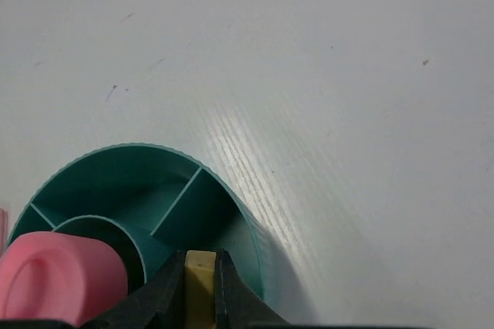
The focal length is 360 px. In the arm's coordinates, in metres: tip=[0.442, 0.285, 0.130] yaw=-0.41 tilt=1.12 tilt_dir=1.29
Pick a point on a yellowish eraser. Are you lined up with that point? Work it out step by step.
Yellowish eraser: pixel (199, 311)
Going straight down, the gripper lands at: (200, 258)
Error right in the picture ~ 0.006 m
Error up in the picture ~ -0.021 m
Picture right, in the arm's axes = (cos(yaw), sin(yaw)) = (cos(-0.41), sin(-0.41)) = (0.917, -0.399)
Picture up, in the arm's axes = (-sin(yaw), cos(yaw)) = (0.399, 0.917)
Move = error right * picture right + error up * picture up = 0.006 * (0.917, -0.399) + (-0.021) * (0.399, 0.917) = (-0.003, -0.022) m
New position = tip + move = (0.442, 0.285) + (-0.003, -0.022) = (0.439, 0.263) m
Distance to move = sqrt((-0.003)**2 + (-0.022)**2) = 0.022 m
Lined up (within 0.02 m)? 0.022 >= 0.02, so no
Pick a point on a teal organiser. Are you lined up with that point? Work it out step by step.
Teal organiser: pixel (98, 166)
Going straight down, the gripper lands at: (200, 258)
Error right in the picture ~ -0.065 m
Error up in the picture ~ 0.055 m
Picture right, in the arm's axes = (cos(yaw), sin(yaw)) = (cos(-0.41), sin(-0.41)) = (0.917, -0.399)
Picture up, in the arm's axes = (-sin(yaw), cos(yaw)) = (0.399, 0.917)
Move = error right * picture right + error up * picture up = -0.065 * (0.917, -0.399) + 0.055 * (0.399, 0.917) = (-0.038, 0.076) m
New position = tip + move = (0.442, 0.285) + (-0.038, 0.076) = (0.404, 0.361) m
Distance to move = sqrt((-0.038)**2 + 0.076**2) = 0.085 m
Lined up (within 0.02 m)? 0.085 >= 0.02, so no
